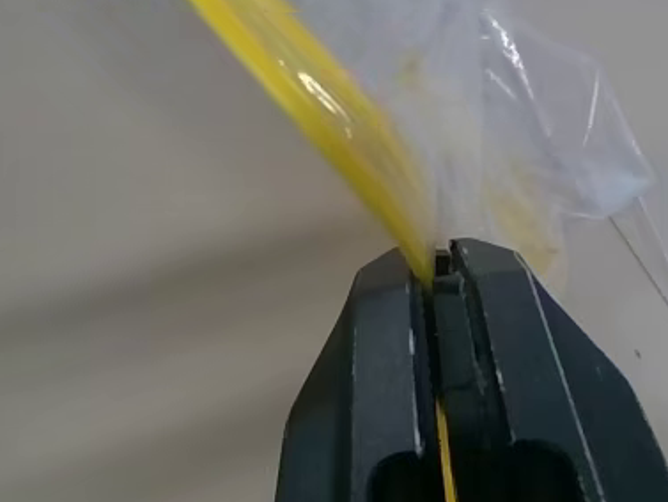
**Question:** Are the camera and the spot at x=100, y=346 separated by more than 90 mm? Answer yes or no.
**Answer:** yes

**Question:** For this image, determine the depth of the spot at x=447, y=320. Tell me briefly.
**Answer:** Its depth is about 76 mm.

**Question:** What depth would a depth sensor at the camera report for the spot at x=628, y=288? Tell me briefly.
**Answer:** Somewhere near 198 mm.

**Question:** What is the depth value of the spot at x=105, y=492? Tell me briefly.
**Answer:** Maybe 134 mm.

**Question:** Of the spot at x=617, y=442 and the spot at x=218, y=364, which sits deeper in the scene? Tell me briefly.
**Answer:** Looks like the spot at x=218, y=364.

